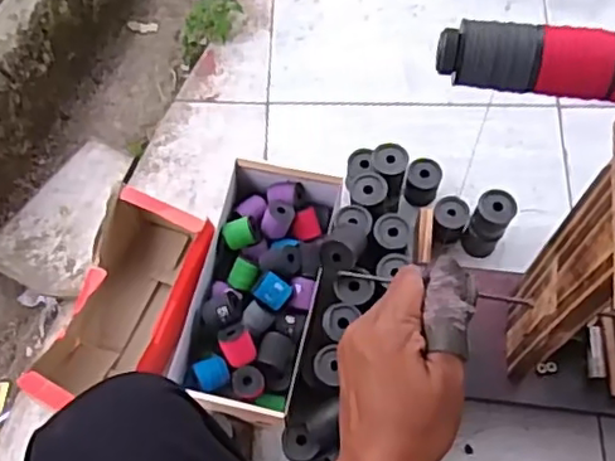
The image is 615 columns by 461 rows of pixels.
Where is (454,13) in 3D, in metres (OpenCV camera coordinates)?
(0.214, -0.317, 1.068)

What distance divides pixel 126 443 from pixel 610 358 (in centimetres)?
55.6

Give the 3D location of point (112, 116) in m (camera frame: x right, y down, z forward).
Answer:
(-0.287, -0.167, 1.046)

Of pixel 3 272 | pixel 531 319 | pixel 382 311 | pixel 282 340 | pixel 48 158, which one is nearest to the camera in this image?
pixel 382 311

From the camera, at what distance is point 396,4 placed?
108.0 cm

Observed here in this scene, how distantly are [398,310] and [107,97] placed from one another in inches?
29.52

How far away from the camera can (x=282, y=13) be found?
1069mm

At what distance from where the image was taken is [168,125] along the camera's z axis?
3.254 ft

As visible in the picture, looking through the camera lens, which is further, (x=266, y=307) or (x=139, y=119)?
(x=139, y=119)

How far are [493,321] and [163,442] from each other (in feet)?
1.510

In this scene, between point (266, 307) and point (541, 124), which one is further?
point (541, 124)

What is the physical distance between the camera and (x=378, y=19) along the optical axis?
1069mm

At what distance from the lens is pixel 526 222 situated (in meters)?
0.919

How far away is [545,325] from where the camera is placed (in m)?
0.655

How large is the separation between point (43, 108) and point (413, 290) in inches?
28.68

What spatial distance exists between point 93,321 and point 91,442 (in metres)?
0.451

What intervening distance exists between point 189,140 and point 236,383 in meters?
0.371

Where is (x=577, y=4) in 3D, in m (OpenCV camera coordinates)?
(0.394, -0.329, 1.075)

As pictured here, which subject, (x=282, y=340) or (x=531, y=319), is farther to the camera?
(x=282, y=340)

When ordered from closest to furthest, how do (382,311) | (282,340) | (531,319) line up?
(382,311), (531,319), (282,340)

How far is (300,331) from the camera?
0.795 metres

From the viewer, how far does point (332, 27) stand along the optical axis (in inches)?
41.78

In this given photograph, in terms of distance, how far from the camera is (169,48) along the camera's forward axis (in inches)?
43.37
